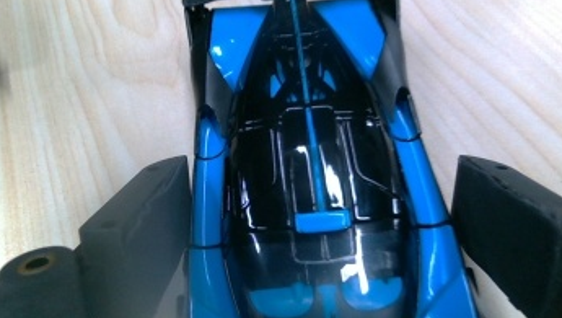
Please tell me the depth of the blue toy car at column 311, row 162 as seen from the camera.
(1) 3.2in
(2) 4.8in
1
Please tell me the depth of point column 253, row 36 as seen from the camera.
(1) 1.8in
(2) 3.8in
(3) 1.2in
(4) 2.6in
2
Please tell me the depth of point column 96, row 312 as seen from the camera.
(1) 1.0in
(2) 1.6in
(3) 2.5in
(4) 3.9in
3
